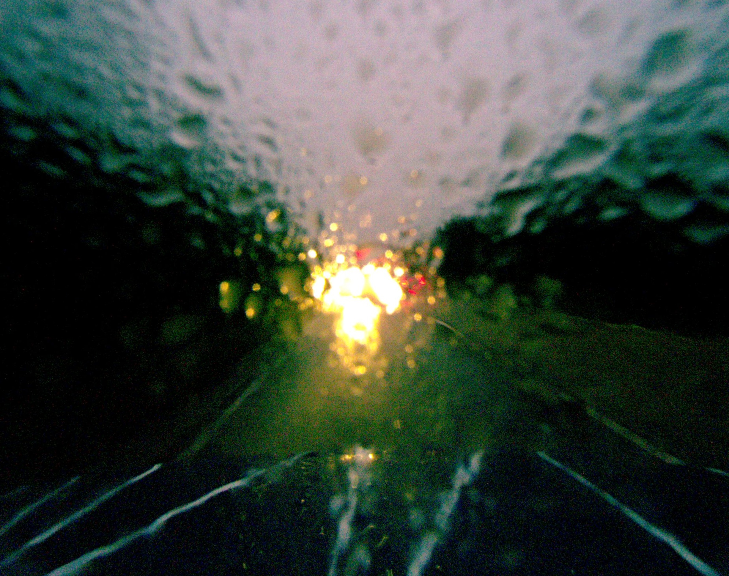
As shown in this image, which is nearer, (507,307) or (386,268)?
(507,307)

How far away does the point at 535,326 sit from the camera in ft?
31.9

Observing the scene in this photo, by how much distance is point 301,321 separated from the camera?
512 inches

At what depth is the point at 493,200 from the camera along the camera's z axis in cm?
3415

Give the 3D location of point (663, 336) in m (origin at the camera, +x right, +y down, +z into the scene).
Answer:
(6.57, 1.07, 7.63)

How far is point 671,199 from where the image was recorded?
1620cm

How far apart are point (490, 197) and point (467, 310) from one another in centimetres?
2357

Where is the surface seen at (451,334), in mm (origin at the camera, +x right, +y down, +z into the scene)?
(2235, 1214, 9017)

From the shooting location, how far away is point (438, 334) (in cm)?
906

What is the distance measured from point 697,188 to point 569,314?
10.1 meters

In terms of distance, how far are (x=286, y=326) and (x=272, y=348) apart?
3.55 metres

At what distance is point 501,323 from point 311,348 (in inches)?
229

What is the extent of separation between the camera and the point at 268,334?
10213 millimetres

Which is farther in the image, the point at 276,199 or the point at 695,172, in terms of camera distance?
the point at 276,199

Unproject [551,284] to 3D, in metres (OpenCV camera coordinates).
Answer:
(11.08, -0.24, 20.47)

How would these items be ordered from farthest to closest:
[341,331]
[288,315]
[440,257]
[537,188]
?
[440,257] → [537,188] → [288,315] → [341,331]

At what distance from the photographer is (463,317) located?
12242 millimetres

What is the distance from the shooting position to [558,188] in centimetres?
2061

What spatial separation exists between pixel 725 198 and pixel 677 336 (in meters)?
8.45

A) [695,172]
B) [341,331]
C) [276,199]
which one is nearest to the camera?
[341,331]

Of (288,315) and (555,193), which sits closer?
(288,315)

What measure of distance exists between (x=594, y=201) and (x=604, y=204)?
241cm

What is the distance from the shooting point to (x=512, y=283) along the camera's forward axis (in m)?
24.5
